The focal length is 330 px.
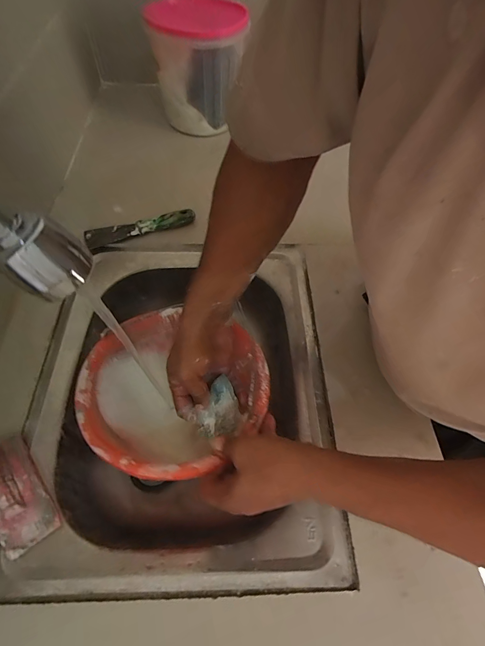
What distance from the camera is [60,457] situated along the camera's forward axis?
1.416ft

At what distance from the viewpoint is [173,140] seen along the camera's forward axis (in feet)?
2.40

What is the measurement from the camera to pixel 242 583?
13.97 inches

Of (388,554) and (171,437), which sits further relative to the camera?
(171,437)

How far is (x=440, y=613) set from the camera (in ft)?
1.12

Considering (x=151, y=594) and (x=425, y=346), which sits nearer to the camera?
(x=425, y=346)

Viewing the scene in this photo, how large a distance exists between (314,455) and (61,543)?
30.8cm

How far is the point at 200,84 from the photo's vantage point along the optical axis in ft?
2.29

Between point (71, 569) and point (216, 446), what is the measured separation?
0.20 meters

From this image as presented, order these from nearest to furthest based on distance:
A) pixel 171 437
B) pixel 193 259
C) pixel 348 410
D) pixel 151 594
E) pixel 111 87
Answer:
pixel 151 594 < pixel 348 410 < pixel 171 437 < pixel 193 259 < pixel 111 87

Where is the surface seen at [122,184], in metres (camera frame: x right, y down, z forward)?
(-0.249, -0.289, 0.695)

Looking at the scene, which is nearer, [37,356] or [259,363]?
[259,363]

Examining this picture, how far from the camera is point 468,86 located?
15.6 centimetres

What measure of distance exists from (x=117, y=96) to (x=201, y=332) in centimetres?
86.0

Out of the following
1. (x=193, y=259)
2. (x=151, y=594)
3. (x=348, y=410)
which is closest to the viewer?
(x=151, y=594)

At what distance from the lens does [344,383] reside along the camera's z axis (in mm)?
466

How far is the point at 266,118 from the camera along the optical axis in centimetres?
27.1

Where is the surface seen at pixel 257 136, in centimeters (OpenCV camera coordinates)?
(1.3, -15.9, 28.4)

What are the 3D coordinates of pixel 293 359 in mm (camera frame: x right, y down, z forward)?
(78, 55, 513)

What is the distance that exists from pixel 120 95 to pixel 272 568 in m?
1.12

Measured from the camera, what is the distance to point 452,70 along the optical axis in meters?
0.16

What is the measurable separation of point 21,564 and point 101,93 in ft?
3.37

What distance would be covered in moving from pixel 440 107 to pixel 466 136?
2.0 centimetres
